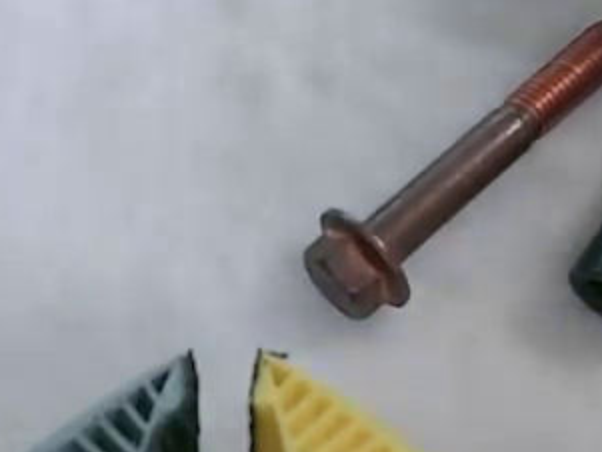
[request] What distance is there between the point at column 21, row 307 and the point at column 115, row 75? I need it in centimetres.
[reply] 5 centimetres
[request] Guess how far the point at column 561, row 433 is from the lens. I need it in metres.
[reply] 0.15 metres
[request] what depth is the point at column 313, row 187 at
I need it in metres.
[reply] 0.16 metres
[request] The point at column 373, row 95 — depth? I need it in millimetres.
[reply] 169 millimetres
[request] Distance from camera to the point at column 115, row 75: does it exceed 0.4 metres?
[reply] No
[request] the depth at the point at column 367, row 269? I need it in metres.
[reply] 0.15 metres
